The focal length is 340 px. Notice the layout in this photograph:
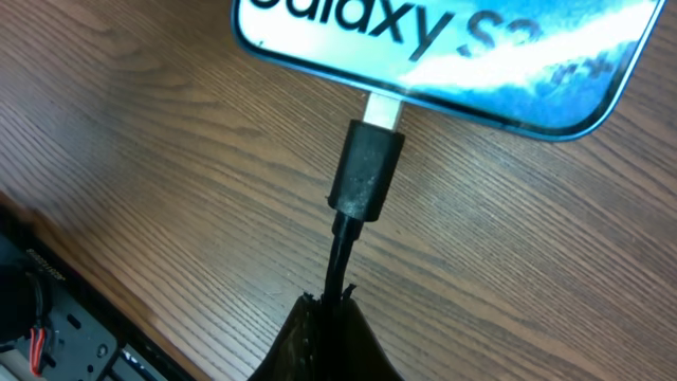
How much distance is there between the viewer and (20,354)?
30.4cm

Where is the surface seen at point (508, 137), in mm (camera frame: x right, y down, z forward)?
(126, -38, 249)

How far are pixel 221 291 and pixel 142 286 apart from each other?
7.6 cm

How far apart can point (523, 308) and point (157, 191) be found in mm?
307

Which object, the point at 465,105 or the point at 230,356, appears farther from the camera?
the point at 230,356

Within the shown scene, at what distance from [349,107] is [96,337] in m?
0.278

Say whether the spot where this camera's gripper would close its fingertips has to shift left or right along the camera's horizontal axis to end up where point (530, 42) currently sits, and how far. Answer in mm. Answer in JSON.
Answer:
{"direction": "right", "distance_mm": 34}

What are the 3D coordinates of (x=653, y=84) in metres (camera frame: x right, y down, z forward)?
(0.218, -0.072, 0.233)

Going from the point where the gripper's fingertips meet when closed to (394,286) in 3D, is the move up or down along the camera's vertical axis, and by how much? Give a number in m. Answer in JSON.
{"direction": "down", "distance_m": 0.039}

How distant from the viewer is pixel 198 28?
0.982 feet

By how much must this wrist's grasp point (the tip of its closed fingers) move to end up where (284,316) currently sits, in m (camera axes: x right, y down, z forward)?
(-0.041, 0.068, 0.180)

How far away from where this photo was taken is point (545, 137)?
6.2 cm

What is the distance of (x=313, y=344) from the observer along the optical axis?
2.62 inches

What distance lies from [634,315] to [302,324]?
0.267m

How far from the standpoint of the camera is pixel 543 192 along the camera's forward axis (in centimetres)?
24.3

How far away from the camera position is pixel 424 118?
260 mm

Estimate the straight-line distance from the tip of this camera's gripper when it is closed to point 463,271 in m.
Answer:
0.184

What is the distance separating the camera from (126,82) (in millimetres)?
311

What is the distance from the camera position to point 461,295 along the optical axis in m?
0.251

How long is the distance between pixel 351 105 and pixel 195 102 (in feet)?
0.450

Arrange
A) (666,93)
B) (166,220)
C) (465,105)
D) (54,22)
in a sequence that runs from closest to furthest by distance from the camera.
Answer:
1. (465,105)
2. (666,93)
3. (166,220)
4. (54,22)

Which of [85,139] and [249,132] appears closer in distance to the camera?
[249,132]

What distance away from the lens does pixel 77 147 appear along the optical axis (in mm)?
318

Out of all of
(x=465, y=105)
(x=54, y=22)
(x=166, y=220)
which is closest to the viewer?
(x=465, y=105)

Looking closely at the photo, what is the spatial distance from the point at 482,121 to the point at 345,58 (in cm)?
2.9

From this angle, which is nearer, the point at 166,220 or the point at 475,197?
the point at 475,197

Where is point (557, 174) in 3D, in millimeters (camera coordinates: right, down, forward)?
(158, -11, 242)
